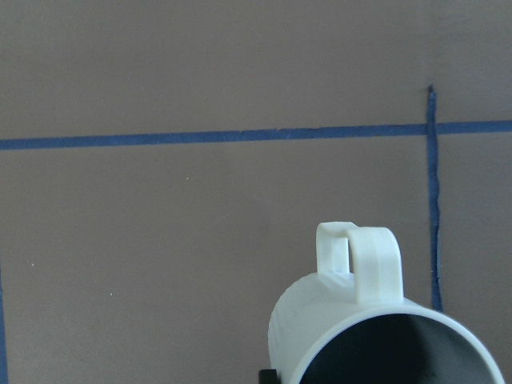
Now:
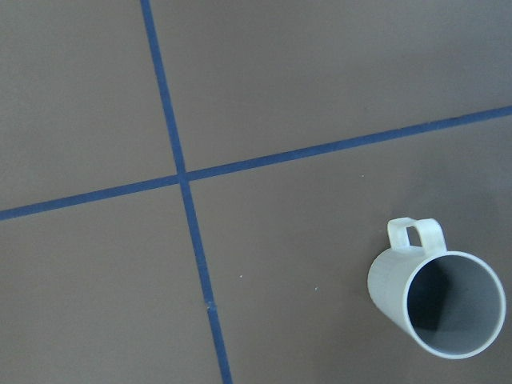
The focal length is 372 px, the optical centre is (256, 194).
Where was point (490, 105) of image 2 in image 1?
[357, 120]
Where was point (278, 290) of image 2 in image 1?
[70, 288]
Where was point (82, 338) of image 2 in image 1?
out of view
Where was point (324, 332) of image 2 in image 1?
[112, 343]
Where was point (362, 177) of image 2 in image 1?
[186, 180]
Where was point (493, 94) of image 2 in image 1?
[364, 108]
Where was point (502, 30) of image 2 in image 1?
[396, 28]
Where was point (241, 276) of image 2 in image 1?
[33, 265]
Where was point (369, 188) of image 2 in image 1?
[191, 194]
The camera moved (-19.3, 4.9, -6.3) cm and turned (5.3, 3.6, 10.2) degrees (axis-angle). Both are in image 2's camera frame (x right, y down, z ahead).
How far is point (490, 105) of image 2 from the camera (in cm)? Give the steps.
Match in image 1: (357, 120)
Lens distortion: small
With the camera's turn undone = (357, 120) rotated by (-5.3, -3.6, -10.2) degrees = (320, 142)
Disparity in x = 320 - 490 = -170 px
Pixels from centre = 320 - 256 = 64 px
Depth = (focal length * move right - pixels from centre * move ahead) / disparity = (372 * (-19.3) - 64 * (-6.3)) / (-170) = (-7179.6 - (-403.2)) / (-170) = -6776.4 / (-170) = 39.9 cm
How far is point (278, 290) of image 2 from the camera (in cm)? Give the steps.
Match in image 1: (70, 288)
Lens distortion: small
With the camera's turn undone = (70, 288) rotated by (-5.3, -3.6, -10.2) degrees = (57, 366)
Disparity in x = 57 - 278 = -221 px
Pixels from centre = 57 - 256 = -199 px
Depth = (focal length * move right - pixels from centre * move ahead) / disparity = (372 * (-19.3) - (-199) * (-6.3)) / (-221) = (-7179.6 - 1253.7) / (-221) = -8433.3 / (-221) = 38.2 cm
